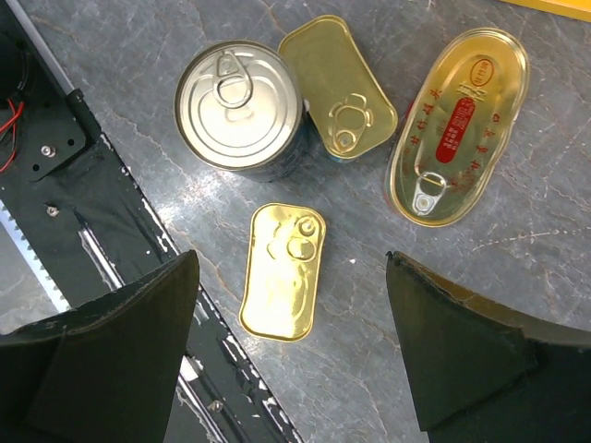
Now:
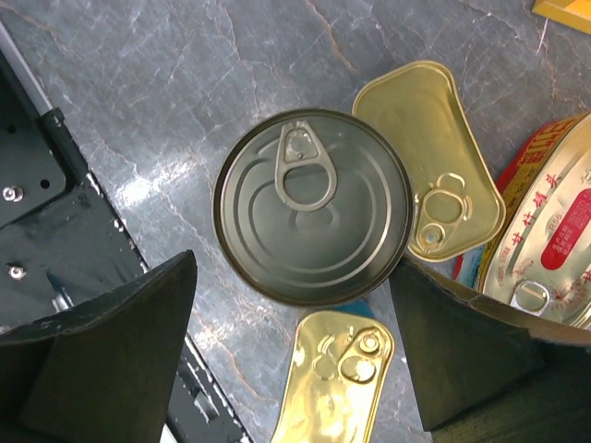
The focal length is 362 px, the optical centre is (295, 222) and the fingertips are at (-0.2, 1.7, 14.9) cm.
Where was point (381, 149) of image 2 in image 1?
[278, 63]
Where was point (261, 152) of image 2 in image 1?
[203, 72]
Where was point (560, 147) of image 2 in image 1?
[436, 68]
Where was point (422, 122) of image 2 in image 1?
[329, 59]
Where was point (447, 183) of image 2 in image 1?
[352, 100]
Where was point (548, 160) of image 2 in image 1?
[428, 78]
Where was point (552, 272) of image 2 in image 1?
[446, 164]
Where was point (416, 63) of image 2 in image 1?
[319, 18]
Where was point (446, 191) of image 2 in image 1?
[352, 106]
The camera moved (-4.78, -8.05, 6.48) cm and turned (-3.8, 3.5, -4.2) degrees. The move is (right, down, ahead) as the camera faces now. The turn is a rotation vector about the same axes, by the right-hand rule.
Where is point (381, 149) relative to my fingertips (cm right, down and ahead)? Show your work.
Same point in image 1: (278, 63)
Lens distortion: small
With the camera's turn undone = (278, 63) rotated by (3.8, -3.5, 4.2) degrees = (268, 31)
Parallax in y = 31 − 149 = -118 px
Pixels from centre = 31 − 222 = -191 px
Depth = (focal length × move down − pixels from centre × move ahead) / parallax = (362 × (-8.05) − (-191) × 6.48) / (-118) = (-2914.1 − (-1237.68)) / (-118) = -1676.42 / (-118) = 14.2 cm
Right of the camera = (x − centre x) × depth / focal length = (381 − 295) × 14.2 / 362 = 3.4 cm
Down from the camera = (y − centre y) × depth / focal length = (149 − 222) × 14.2 / 362 = -2.9 cm
Offset = (right, down, depth) − fingertips = (3.4, -2.9, 14.2) − (-0.2, 1.7, 14.9) = (3.6, -4.6, -0.7) cm
Between the fingers? no
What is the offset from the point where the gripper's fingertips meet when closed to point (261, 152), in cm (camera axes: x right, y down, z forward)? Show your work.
Same point in image 1: (203, 72)
Lens distortion: small
With the camera's turn undone = (203, 72) rotated by (3.8, -3.5, 4.2) degrees = (189, 33)
Parallax in y = 33 − 152 = -119 px
Pixels from centre = 33 − 222 = -189 px
Depth = (focal length × move down − pixels from centre × move ahead) / parallax = (362 × (-8.05) − (-189) × 6.48) / (-119) = (-2914.1 − (-1224.72)) / (-119) = -1689.38 / (-119) = 14.2 cm
Right of the camera = (x − centre x) × depth / focal length = (261 − 295) × 14.2 / 362 = -1.3 cm
Down from the camera = (y − centre y) × depth / focal length = (152 − 222) × 14.2 / 362 = -2.7 cm
Offset = (right, down, depth) − fingertips = (-1.3, -2.7, 14.2) − (-0.2, 1.7, 14.9) = (-1.1, -4.4, -0.7) cm
Between the fingers? no
